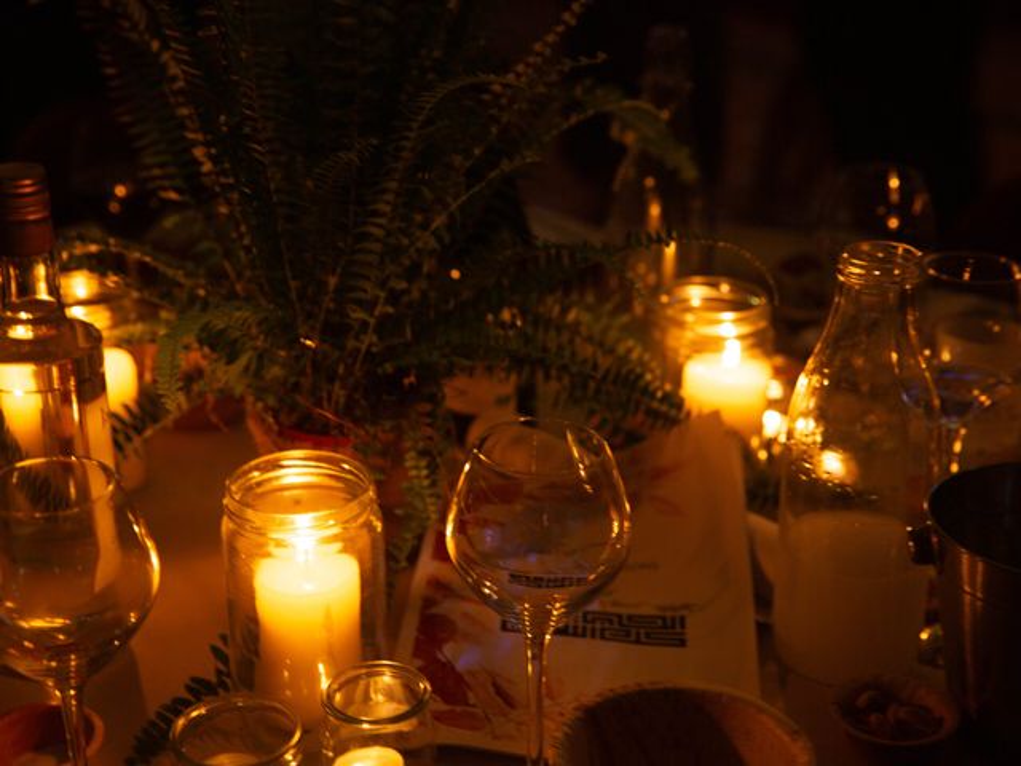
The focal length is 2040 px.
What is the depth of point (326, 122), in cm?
117.8
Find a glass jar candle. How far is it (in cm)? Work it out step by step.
Pixel: (302, 575)
Edges: (302, 722), (305, 450)
Size in pixels = sqrt((305 - 302)^2 + (722 - 450)^2) = 272 px
Real size: about 14.6 cm
Distance = focal length * real size / size in pixels = 2040 * 14.6 / 272 = 109.5 cm
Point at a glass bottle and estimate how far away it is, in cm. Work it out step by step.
Pixel: (855, 477)
Edges: (839, 682), (878, 241)
Size in pixels = sqrt((878 - 839)^2 + (682 - 241)^2) = 443 px
Real size: about 24.8 cm
Distance = focal length * real size / size in pixels = 2040 * 24.8 / 443 = 114.2 cm
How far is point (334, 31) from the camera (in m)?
1.168
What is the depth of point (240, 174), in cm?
116.0
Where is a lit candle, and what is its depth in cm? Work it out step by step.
Pixel: (307, 623)
Edges: (302, 723), (313, 540)
Size in pixels = sqrt((313 - 302)^2 + (723 - 540)^2) = 183 px
Real size: about 9.8 cm
Distance = focal length * real size / size in pixels = 2040 * 9.8 / 183 = 109.2 cm
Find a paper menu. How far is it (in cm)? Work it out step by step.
Pixel: (624, 621)
Edges: (433, 704), (742, 525)
Size in pixels = sqrt((742 - 433)^2 + (704 - 525)^2) = 357 px
Real size: about 20.7 cm
Distance = focal length * real size / size in pixels = 2040 * 20.7 / 357 = 118.3 cm
